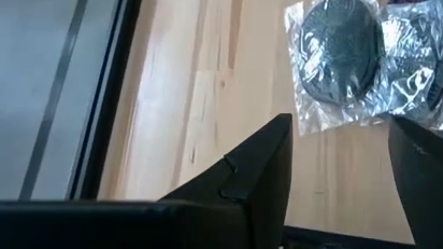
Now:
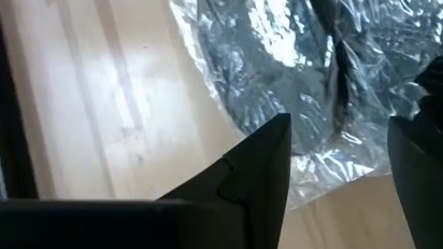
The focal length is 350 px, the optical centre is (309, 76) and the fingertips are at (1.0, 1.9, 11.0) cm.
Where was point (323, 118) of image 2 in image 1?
[357, 86]
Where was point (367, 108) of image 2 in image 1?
[379, 88]
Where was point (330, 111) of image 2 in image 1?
[362, 84]
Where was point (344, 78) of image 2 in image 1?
[375, 73]
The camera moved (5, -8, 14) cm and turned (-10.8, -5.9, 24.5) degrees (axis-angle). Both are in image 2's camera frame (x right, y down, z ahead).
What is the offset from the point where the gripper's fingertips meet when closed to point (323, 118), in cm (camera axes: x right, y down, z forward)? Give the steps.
Match in image 1: (357, 86)
Lens distortion: small
Corrected for the turn = (357, 86) rotated by (10.8, 5.9, -24.5) degrees = (380, -9)
Disparity in y = -9 - 118 = -127 px
Pixels from centre = -9 - 76 = -85 px
Depth = (focal length · move down - pixels from centre · move ahead) / disparity = (350 · (-8) - (-85) · 14) / (-127) = (-2800 - (-1190)) / (-127) = -1610 / (-127) = 12.7 cm
Right of the camera = (x - centre x) · depth / focal length = (323 - 309) · 12.7 / 350 = 0.5 cm
Down from the camera = (y - centre y) · depth / focal length = (118 - 76) · 12.7 / 350 = 1.5 cm
Offset = (right, down, depth) - fingertips = (0.5, 1.5, 12.7) - (1.0, 1.9, 11.0) = (-0.5, -0.4, 1.7) cm
Would closing now pinch that exact spot? no
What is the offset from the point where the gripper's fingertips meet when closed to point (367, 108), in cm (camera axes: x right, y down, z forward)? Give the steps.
Match in image 1: (379, 88)
Lens distortion: small
Corrected for the turn = (379, 88) rotated by (10.8, 5.9, -24.5) degrees = (402, -17)
Disparity in y = -17 - 108 = -125 px
Pixels from centre = -17 - 76 = -93 px
Depth = (focal length · move down - pixels from centre · move ahead) / disparity = (350 · (-8) - (-93) · 14) / (-125) = (-2800 - (-1302)) / (-125) = -1498 / (-125) = 12.0 cm
Right of the camera = (x - centre x) · depth / focal length = (367 - 309) · 12.0 / 350 = 2.0 cm
Down from the camera = (y - centre y) · depth / focal length = (108 - 76) · 12.0 / 350 = 1.1 cm
Offset = (right, down, depth) - fingertips = (2.0, 1.1, 12.0) - (1.0, 1.9, 11.0) = (1.0, -0.8, 1.0) cm
Would closing now pinch that exact spot? maybe
